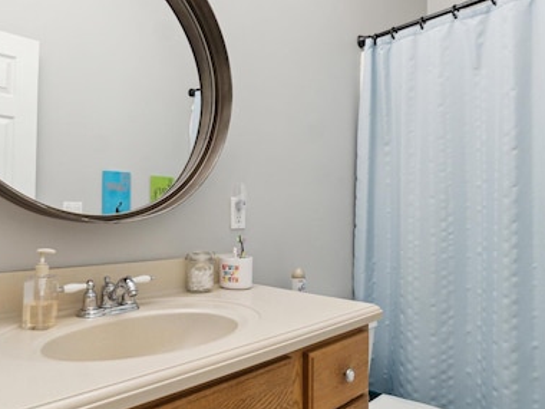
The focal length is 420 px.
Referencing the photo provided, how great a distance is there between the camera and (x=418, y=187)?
5.74 ft

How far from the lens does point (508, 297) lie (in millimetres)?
1519

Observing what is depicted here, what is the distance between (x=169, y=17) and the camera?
1.24m

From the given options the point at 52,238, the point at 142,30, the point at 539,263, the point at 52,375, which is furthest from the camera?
the point at 539,263

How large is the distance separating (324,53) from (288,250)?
813 millimetres

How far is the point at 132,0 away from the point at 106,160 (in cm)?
45

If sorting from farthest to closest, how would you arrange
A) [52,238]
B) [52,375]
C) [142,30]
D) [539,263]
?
[539,263] > [142,30] > [52,238] > [52,375]

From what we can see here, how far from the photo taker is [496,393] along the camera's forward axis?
60.6 inches

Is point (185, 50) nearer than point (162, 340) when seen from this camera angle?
No

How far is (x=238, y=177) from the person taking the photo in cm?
139

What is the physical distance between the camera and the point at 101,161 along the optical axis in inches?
42.0

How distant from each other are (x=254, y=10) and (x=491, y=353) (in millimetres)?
1478

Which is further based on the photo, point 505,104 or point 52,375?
point 505,104

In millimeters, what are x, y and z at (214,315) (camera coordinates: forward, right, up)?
(988, -139, -261)

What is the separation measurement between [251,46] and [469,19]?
2.86 ft

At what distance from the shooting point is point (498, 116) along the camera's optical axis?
1580 millimetres

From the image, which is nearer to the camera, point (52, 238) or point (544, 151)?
point (52, 238)

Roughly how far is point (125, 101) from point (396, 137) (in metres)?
1.16

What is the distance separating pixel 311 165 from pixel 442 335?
2.75 feet

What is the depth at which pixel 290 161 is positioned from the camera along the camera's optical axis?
1.56 metres

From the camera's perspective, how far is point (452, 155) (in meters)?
1.69

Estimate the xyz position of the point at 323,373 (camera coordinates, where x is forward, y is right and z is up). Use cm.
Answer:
(89, 11, -36)

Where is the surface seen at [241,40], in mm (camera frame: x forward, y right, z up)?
(1410, -105, 542)
